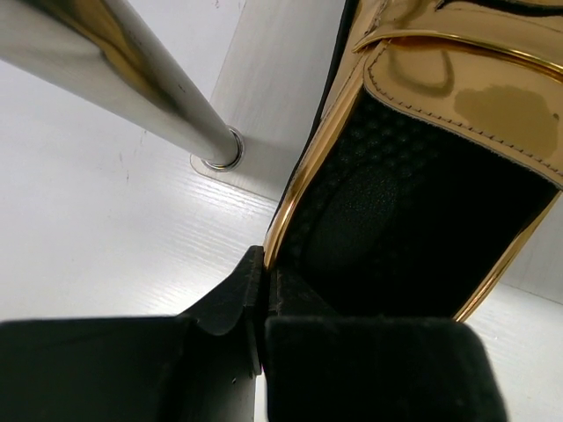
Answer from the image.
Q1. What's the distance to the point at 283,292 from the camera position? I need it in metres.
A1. Roughly 0.092m.

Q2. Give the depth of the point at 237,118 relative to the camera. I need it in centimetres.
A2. Roughly 22.8cm.

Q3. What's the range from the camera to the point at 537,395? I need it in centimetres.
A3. Roughly 27.9cm.

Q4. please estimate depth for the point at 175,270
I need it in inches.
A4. Roughly 11.6in.

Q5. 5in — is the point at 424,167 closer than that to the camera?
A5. No.

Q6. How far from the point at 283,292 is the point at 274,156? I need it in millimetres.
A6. Roughly 147mm.

